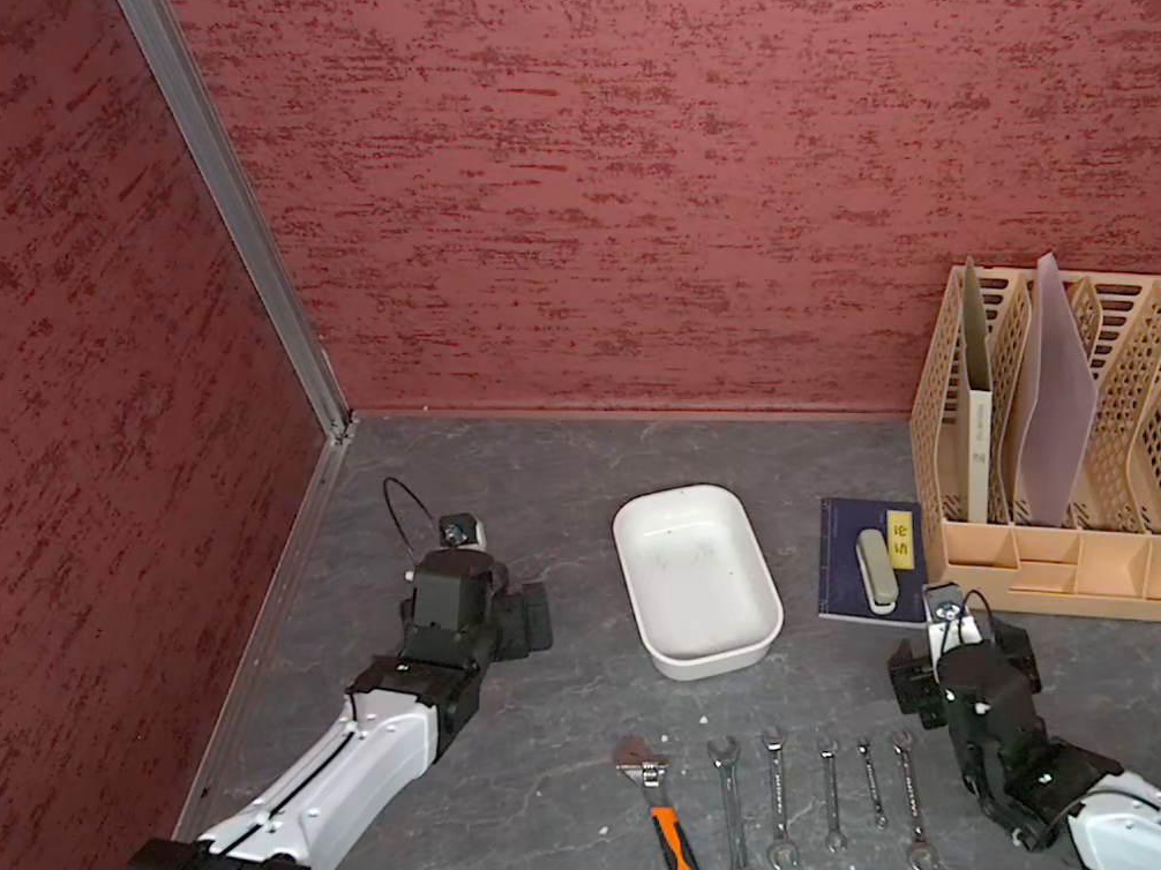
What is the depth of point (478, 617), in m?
0.71
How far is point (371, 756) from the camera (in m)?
0.54
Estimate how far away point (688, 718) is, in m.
0.94
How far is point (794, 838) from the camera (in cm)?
85.7
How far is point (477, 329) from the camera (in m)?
1.15
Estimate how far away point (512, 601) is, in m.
0.81
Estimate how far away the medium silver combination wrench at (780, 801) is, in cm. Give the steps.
Endpoints: (777, 734), (784, 868)
True size ~ 13.6 cm
Size in pixels = sqrt((784 - 777)**2 + (868 - 734)**2) = 134 px
Focal length ~ 840 px
Distance from the camera = focal length * true size / size in pixels = 840 * 13.6 / 134 = 85.3 cm
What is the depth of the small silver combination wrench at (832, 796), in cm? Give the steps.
Endpoints: (830, 744), (835, 847)
True size ~ 10.3 cm
Size in pixels = sqrt((835 - 830)**2 + (847 - 744)**2) = 103 px
Distance from the camera = focal length * true size / size in pixels = 840 * 10.3 / 103 = 84.0 cm
